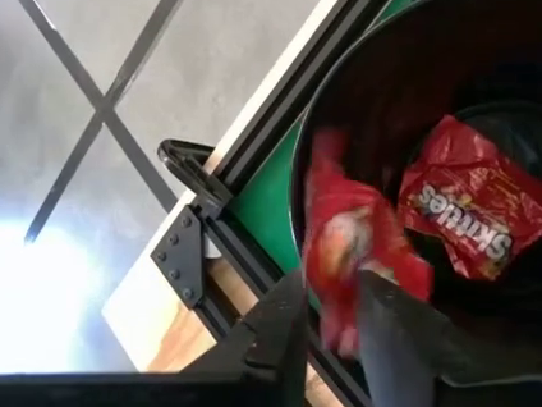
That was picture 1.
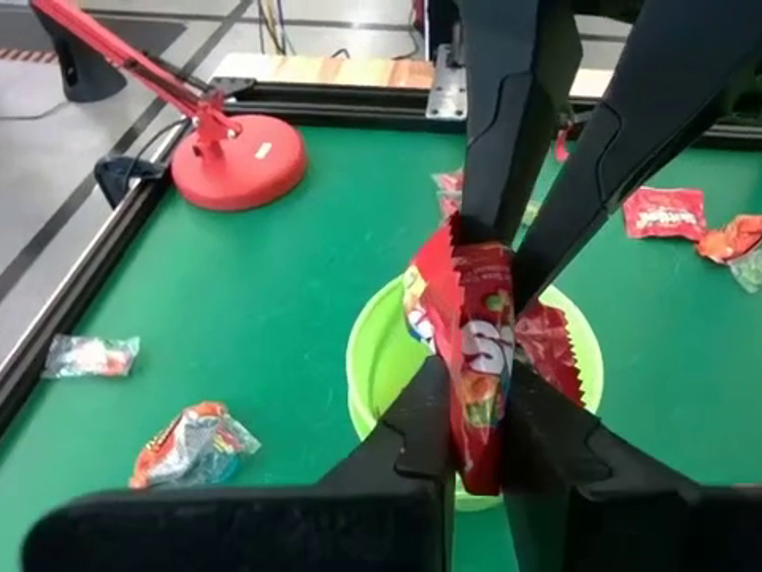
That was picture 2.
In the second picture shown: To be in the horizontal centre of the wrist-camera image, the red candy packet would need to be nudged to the left.
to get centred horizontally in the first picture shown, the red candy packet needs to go left.
